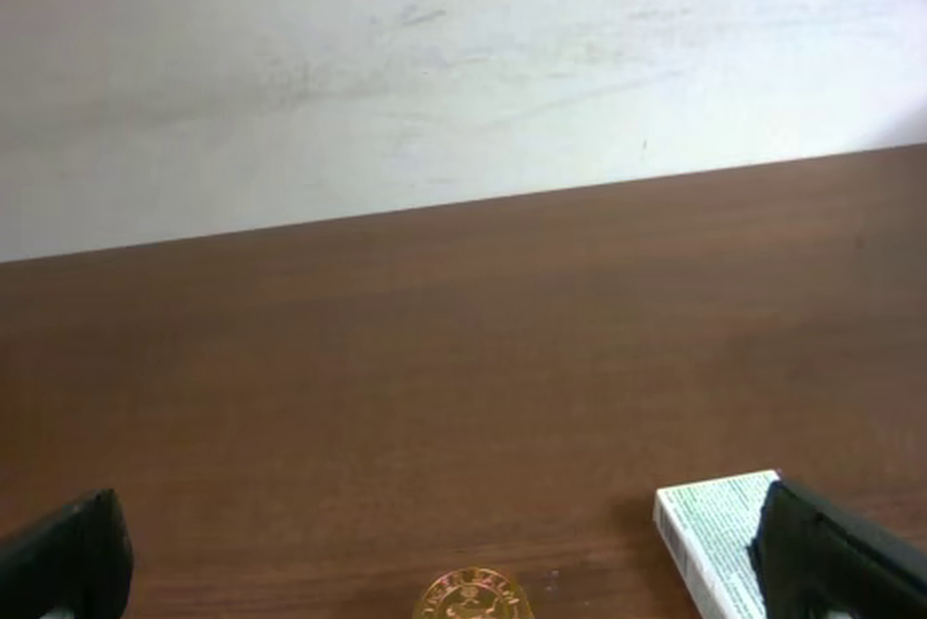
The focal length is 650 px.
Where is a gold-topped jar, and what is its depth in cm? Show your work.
Location: (471, 607)
Edge pixels: (415, 607), (529, 607)
Size in pixels = 529 - 415 = 114 px
Real size ≈ 3.7 cm
Depth = focal length · real size / size in pixels = 650 · 3.7 / 114 = 21.1 cm
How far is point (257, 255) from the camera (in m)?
0.59
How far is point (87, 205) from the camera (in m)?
0.63
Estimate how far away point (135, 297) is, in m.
0.55
